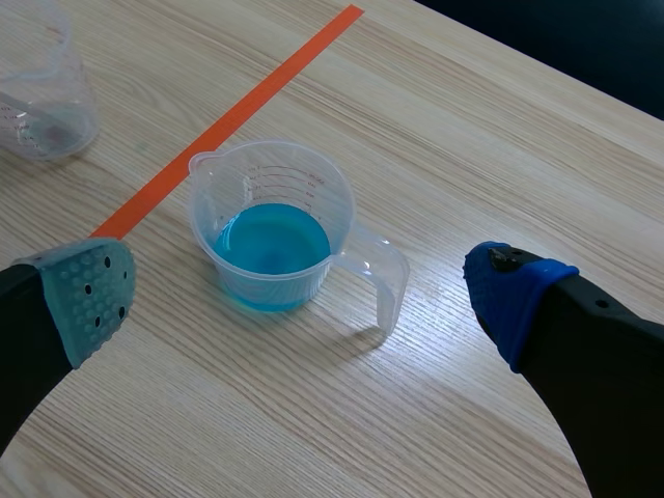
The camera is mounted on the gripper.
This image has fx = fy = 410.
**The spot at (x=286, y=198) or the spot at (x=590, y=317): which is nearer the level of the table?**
spot at (x=286, y=198)

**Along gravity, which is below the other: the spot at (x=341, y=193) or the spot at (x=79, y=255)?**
spot at (x=341, y=193)

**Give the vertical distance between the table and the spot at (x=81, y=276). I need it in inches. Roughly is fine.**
8

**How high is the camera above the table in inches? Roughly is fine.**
11

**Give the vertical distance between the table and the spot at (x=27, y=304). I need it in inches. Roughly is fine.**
8

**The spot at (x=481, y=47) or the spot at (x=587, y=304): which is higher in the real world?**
spot at (x=587, y=304)

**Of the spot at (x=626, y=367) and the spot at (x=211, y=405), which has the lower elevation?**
spot at (x=211, y=405)

